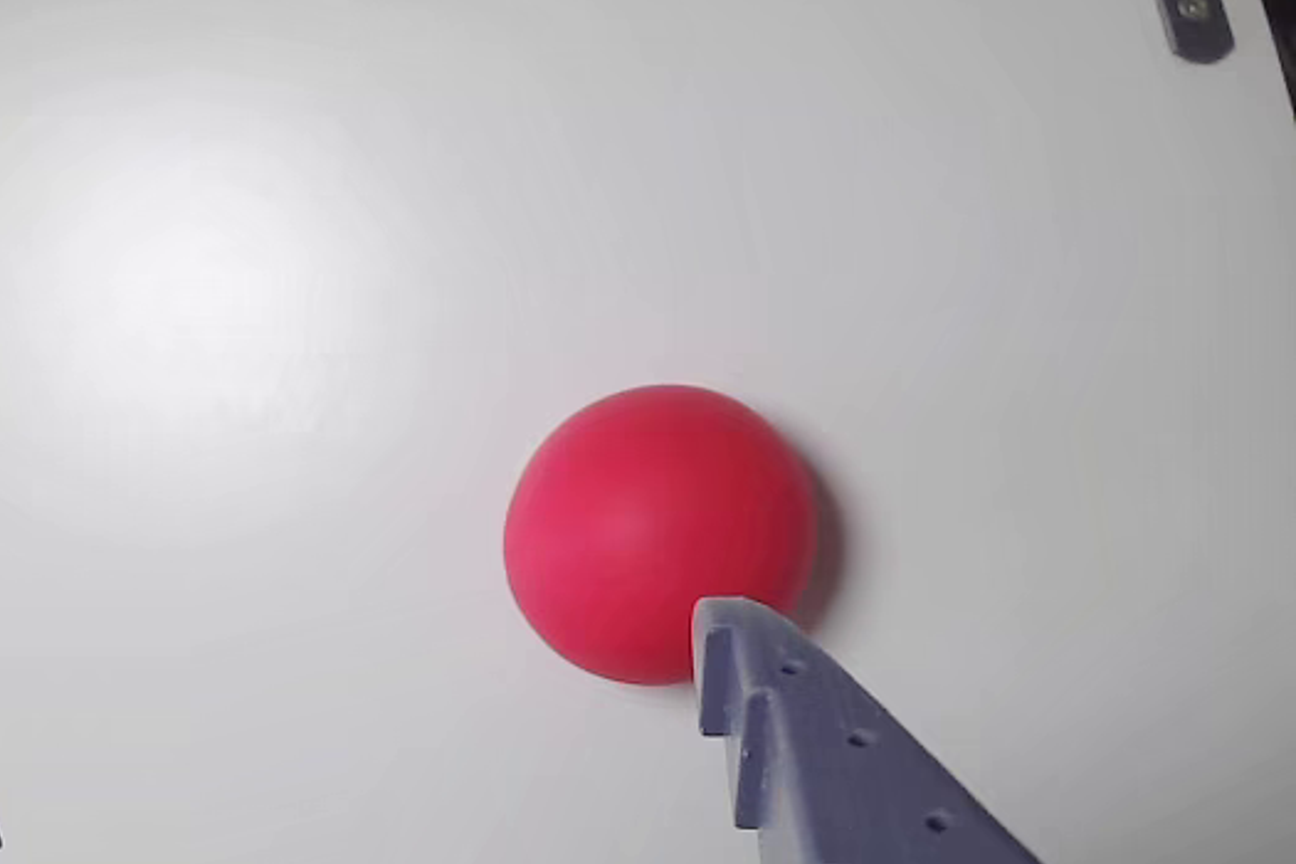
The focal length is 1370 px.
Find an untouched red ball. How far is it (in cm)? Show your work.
Pixel: (667, 497)
Endpoints: (526, 617), (783, 442)
Size in pixels = sqrt((783 - 526)^2 + (617 - 442)^2) = 311 px
True size: about 6.2 cm
Depth = focal length * true size / size in pixels = 1370 * 6.2 / 311 = 27.3 cm
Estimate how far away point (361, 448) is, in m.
0.302
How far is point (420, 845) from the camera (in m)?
0.294
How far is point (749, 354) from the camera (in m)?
0.308
